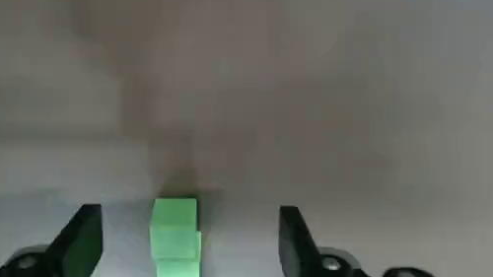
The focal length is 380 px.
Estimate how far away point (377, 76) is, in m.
0.162
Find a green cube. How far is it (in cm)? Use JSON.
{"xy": [175, 216], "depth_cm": 16.7}
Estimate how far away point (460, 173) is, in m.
0.181
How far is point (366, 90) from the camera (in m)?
0.164
